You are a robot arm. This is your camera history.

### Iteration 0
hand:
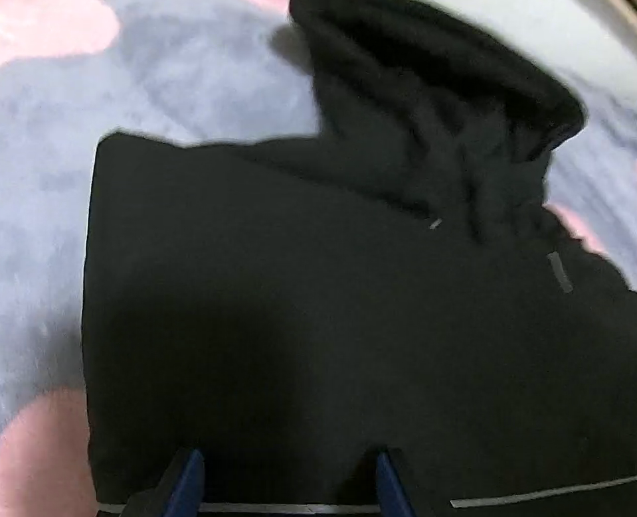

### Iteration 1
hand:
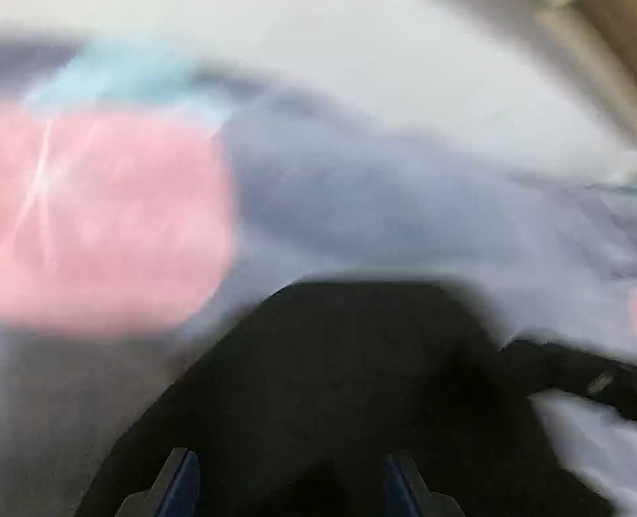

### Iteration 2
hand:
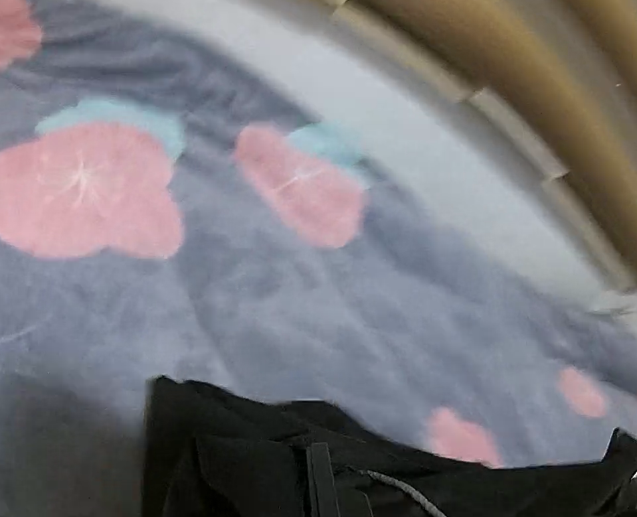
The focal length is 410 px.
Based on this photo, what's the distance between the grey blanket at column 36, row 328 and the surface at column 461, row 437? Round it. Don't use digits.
forty-nine centimetres
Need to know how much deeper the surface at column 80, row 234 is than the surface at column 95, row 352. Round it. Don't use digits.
five centimetres
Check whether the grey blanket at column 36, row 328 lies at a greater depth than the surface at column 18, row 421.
yes
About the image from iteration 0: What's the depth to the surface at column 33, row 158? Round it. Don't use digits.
eighteen centimetres
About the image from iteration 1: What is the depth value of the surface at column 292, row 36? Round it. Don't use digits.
thirty centimetres
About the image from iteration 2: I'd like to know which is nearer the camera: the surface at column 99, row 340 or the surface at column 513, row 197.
the surface at column 99, row 340
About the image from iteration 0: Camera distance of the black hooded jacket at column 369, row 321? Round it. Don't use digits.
fifteen centimetres
